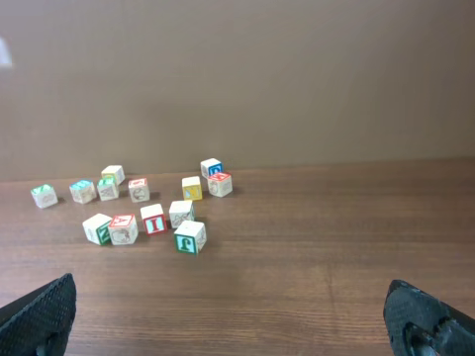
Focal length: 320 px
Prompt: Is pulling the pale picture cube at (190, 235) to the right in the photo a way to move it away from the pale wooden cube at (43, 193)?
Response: yes

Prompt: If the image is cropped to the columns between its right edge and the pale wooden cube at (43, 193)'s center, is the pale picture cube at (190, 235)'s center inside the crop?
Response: yes

